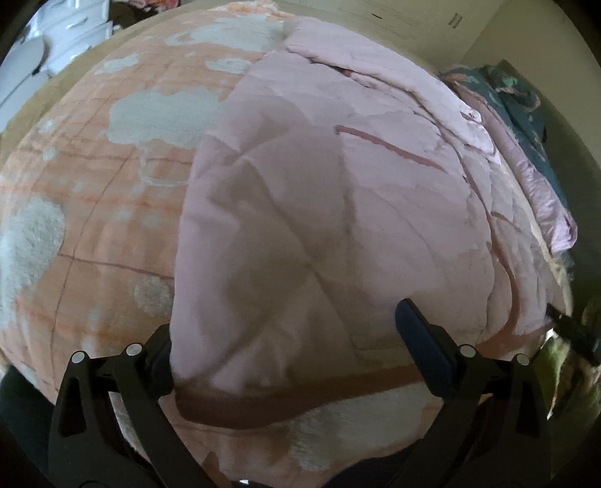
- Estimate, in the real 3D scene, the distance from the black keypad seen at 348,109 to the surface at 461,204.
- No black keypad visible
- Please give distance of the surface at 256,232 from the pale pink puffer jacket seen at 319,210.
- Around 0.041 m
